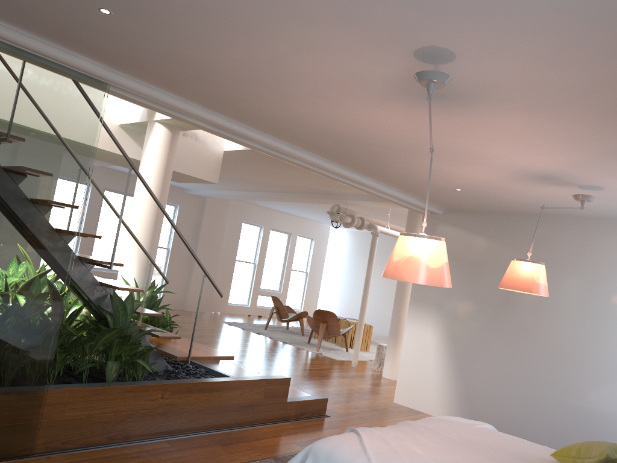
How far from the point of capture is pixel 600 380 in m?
4.97

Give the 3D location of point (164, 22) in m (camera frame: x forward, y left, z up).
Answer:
(2.41, 0.65, 0.95)

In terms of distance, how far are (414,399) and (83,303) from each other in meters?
3.88

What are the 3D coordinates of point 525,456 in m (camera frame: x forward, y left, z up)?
(2.84, -1.16, -1.20)

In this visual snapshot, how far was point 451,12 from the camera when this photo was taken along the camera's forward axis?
1.92m

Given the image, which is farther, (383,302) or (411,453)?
(383,302)

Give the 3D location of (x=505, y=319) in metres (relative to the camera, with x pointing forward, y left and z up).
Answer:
(5.64, -2.08, -0.93)

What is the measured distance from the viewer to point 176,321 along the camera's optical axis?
1015 centimetres

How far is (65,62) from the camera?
303cm

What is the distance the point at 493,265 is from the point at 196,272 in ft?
26.3

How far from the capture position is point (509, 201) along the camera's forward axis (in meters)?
5.18

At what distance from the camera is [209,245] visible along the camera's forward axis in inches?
496

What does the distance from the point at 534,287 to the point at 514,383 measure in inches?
82.5

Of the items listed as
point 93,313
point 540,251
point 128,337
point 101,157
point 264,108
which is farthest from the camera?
point 101,157

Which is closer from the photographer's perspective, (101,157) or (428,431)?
(428,431)

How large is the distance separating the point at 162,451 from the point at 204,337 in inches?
206

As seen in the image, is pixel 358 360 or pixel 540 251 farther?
pixel 358 360

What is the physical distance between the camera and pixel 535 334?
5.41 meters

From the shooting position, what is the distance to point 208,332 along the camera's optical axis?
31.0ft

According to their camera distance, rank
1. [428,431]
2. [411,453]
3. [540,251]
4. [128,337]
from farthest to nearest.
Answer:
[540,251] → [128,337] → [428,431] → [411,453]

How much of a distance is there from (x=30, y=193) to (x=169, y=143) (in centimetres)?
245

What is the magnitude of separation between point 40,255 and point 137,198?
227cm

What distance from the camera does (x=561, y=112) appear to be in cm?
268
